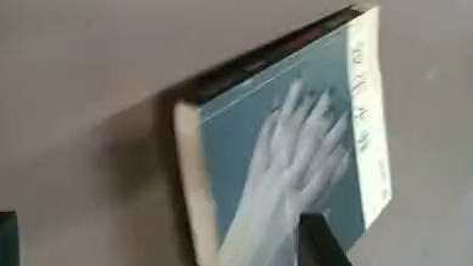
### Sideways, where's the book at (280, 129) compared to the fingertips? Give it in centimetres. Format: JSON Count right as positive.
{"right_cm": 5.9}

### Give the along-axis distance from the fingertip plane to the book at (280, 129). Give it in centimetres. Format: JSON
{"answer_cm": 11.5}

